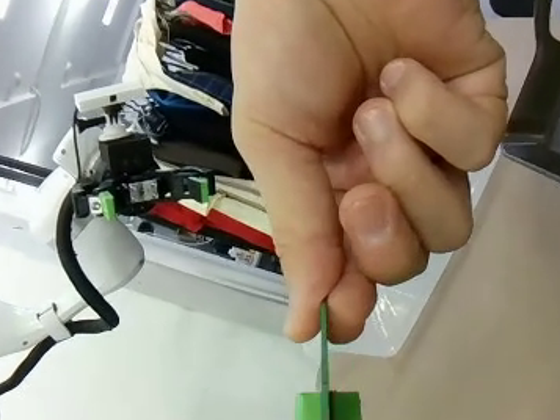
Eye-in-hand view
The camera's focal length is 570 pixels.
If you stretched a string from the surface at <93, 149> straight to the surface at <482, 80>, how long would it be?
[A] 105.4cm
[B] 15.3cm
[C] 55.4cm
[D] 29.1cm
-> [C] 55.4cm
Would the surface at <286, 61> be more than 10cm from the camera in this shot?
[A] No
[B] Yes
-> [B] Yes
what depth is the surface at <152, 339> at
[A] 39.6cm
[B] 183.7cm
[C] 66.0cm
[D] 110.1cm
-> [B] 183.7cm
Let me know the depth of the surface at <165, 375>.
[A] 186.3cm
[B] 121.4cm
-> [A] 186.3cm
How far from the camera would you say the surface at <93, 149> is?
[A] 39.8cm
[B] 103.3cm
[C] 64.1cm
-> [C] 64.1cm
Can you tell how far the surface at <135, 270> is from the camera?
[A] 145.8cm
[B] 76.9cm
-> [B] 76.9cm
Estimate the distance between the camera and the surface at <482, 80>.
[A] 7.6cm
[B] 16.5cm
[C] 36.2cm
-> [B] 16.5cm
